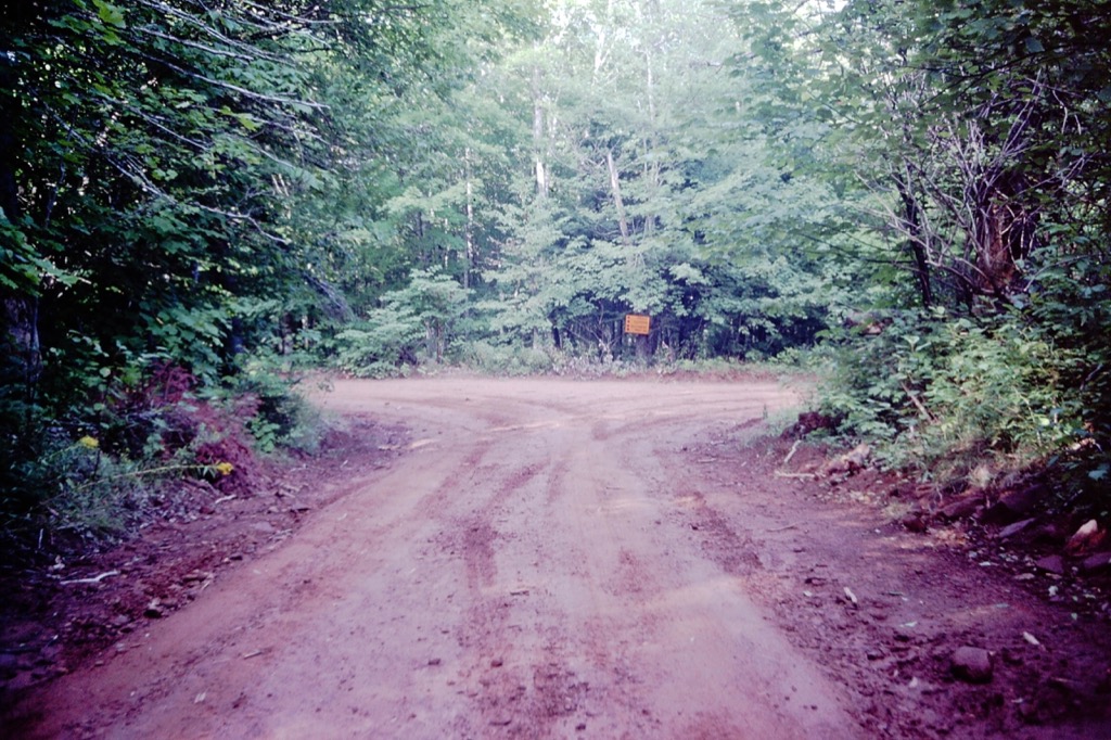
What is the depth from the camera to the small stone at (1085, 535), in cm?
403.1
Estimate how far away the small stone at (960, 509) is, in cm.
510.7
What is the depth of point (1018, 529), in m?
4.535
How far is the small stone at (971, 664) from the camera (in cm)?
297.0
